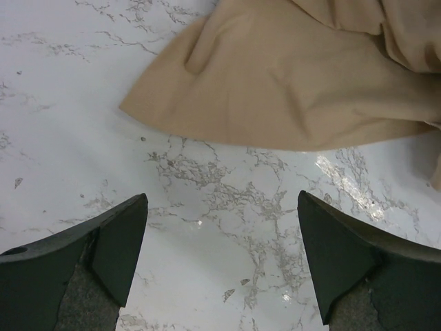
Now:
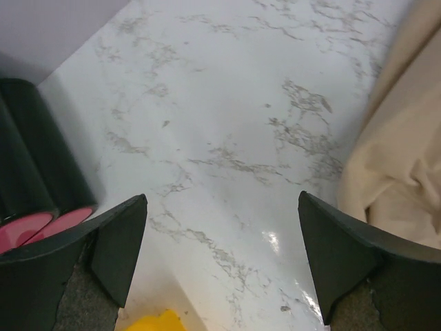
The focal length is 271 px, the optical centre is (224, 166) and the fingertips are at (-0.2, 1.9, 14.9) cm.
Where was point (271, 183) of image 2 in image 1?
[166, 226]
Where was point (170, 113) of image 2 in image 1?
[21, 168]
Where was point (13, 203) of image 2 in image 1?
out of view
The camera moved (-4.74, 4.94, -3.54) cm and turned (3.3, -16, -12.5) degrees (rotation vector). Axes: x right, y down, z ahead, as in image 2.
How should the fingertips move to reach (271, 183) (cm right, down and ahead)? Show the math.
Same point in image 1: (166, 226)
Lens distortion: small
With the camera's turn undone = (166, 226) rotated by (-3.3, 16, 12.5) degrees = (229, 235)
Shift in y = 235 - 183 = 52 px
Pixels from centre = 235 - 166 = 69 px
Depth = (focal length * move down - pixels from centre * move ahead) / shift = (271 * 4.94 - 69 * (-3.54)) / 52 = (1338.74 - (-244.26)) / 52 = 1583 / 52 = 30.4 cm
Right of the camera = (x - centre x) * depth / focal length = (271 - 224) * 30.4 / 271 = 5.3 cm
Down from the camera = (y - centre y) * depth / focal length = (183 - 166) * 30.4 / 271 = 1.9 cm
From the fingertips = (right, down, depth) - fingertips = (5.3, 1.9, 30.4) - (-0.2, 1.9, 14.9) = (5.5, 0.0, 15.5) cm
Between the fingers? no
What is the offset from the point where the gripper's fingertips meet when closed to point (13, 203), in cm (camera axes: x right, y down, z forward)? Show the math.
Same point in image 1: out of view, so can't triangulate
Estimated depth ≈ 24.1 cm
Right of the camera ≈ -19.0 cm
Down from the camera ≈ 3.4 cm
From the fingertips = (right, down, depth) - fingertips = (-19.0, 3.4, 24.1) - (-0.2, 1.9, 14.9) = (-18.8, 1.5, 9.2) cm
Between the fingers? no
